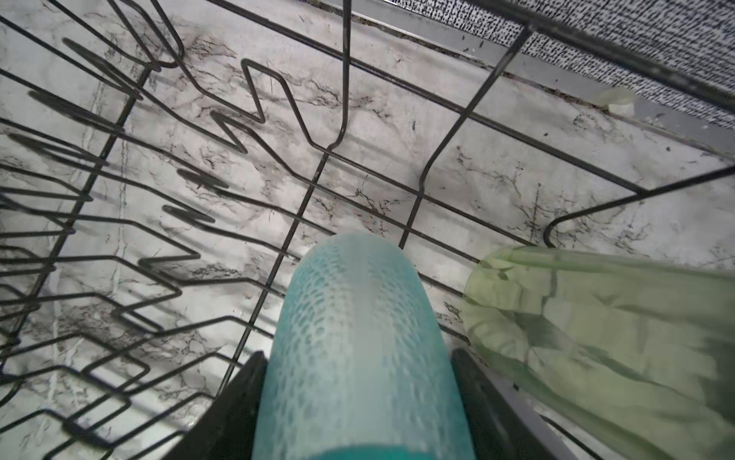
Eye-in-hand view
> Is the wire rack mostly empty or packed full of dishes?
The wire rack is mostly empty.
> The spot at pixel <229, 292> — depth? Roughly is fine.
about 200 mm
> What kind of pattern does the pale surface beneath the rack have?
Marble-like veining
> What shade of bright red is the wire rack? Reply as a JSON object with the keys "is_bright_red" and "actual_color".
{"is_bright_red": false, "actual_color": "black"}
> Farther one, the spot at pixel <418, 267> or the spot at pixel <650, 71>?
the spot at pixel <418, 267>
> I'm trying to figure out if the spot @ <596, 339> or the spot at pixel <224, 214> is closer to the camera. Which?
the spot @ <596, 339>
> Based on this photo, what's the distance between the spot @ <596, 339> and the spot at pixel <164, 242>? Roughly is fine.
about 263 mm
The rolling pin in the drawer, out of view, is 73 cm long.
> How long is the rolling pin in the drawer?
The rolling pin in the drawer is 73 cm long.
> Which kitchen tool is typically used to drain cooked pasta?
A colander
